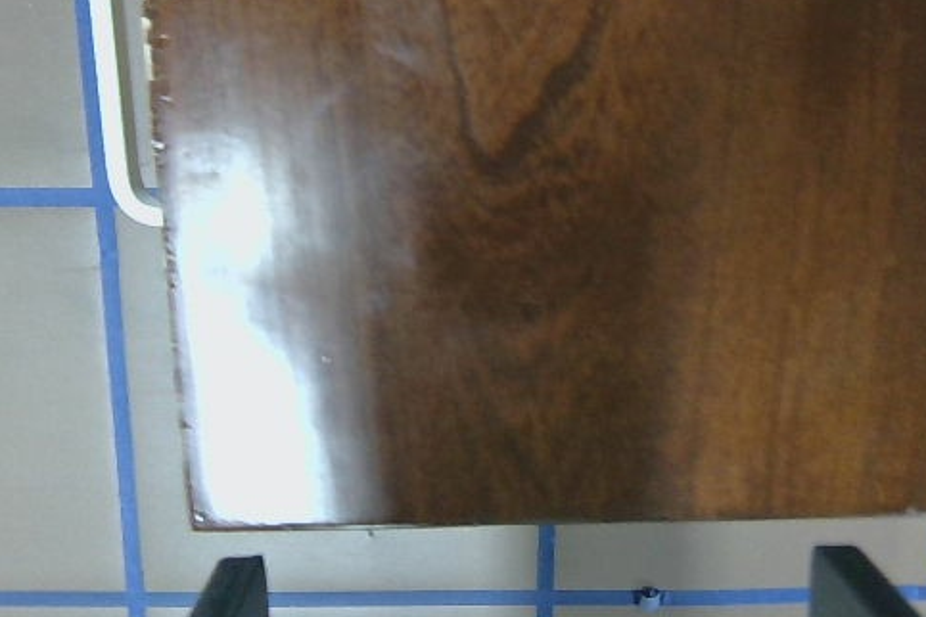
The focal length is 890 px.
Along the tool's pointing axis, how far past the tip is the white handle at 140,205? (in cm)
Estimated 16.9cm.
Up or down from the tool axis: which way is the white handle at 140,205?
Shift up.
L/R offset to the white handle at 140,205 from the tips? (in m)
0.131m left.
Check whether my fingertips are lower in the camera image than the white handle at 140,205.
Yes.
